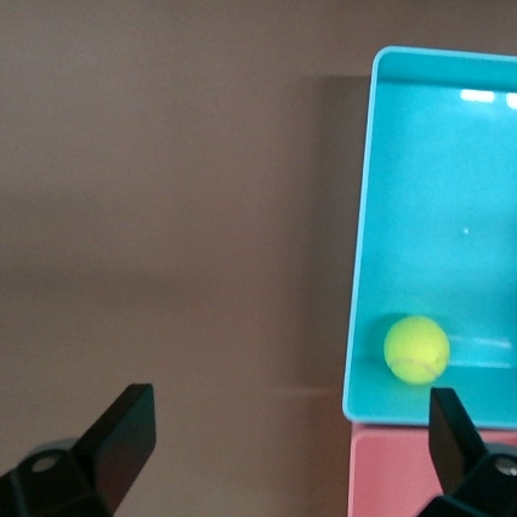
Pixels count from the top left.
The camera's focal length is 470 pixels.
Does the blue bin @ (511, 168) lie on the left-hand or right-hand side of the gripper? right
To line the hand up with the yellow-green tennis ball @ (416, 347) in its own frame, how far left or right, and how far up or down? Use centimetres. 10.0 centimetres to the right, then 8.8 centimetres down
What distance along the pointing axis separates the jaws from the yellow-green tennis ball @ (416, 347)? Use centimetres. approximately 27.8 centimetres
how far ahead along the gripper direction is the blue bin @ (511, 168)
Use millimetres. approximately 328 millimetres
